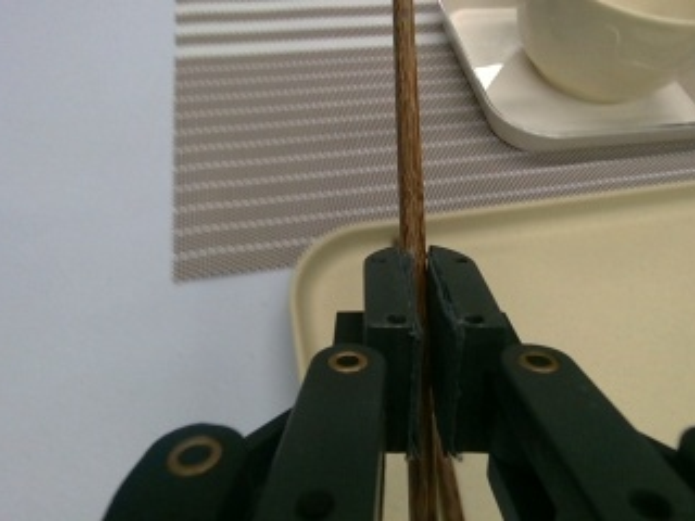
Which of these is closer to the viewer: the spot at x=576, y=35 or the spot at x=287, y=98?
spot at x=576, y=35

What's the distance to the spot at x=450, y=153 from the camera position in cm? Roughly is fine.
25

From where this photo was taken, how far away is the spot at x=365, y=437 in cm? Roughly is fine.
6

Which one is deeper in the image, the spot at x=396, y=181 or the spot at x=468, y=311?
spot at x=396, y=181

